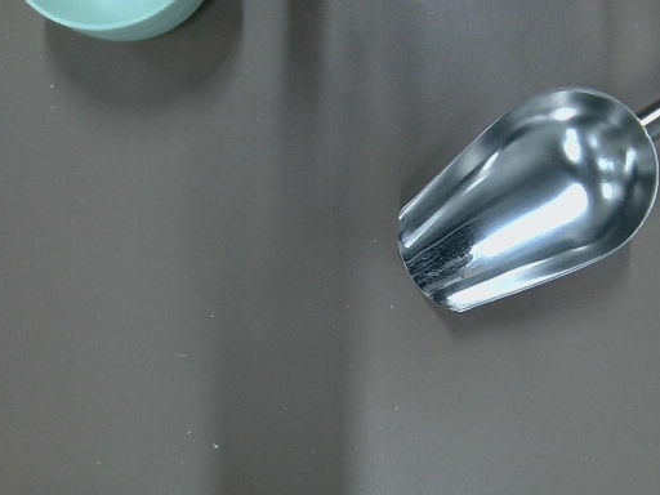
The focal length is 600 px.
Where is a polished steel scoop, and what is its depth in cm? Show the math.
Position in the image: (535, 200)
Endpoints: (563, 89), (626, 243)
Size in pixels = √((626 - 563)² + (243 - 89)²) = 166 px
Real size ≈ 9.3 cm
Depth = focal length × real size / size in pixels = 600 × 9.3 / 166 = 33.6 cm
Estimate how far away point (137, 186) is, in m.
0.39
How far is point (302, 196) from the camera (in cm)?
38.0
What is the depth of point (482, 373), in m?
0.37
